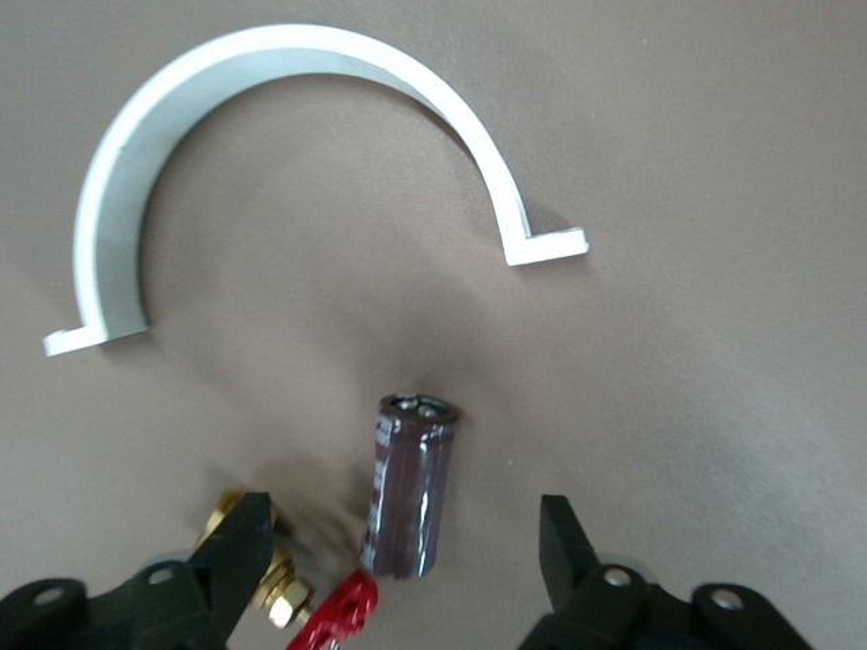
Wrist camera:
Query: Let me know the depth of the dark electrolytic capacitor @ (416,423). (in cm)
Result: 18.1
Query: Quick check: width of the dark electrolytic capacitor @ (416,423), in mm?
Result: 25
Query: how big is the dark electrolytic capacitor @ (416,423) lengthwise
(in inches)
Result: 2.5
